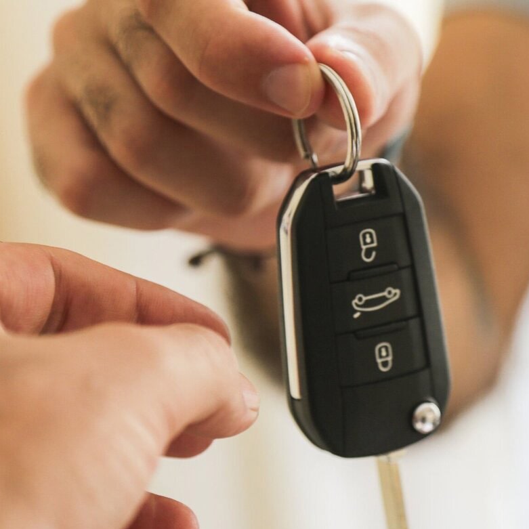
Find the distance between the car key fob at pixel (x=361, y=310) and the camera. Answer in cm. Reply in plain English.
Close to 27.4 centimetres.

camera to the key ring at pixel (x=349, y=130) distance pls
Answer in cm. Reply in plain English.
That's 27.2 centimetres.

What gripper opening do I need for the car key fob at pixel (x=361, y=310) (cm)? Reply in plain English.
I'd estimate 3.7 centimetres.

From end to end, how long is the key ring at pixel (x=349, y=130) (cm)? Reply in plain English.
2.7 centimetres or so.

Estimate the distance from the camera to the key blade. Answer in cm. Reply in plain English.
The key blade sits about 28.4 centimetres away.

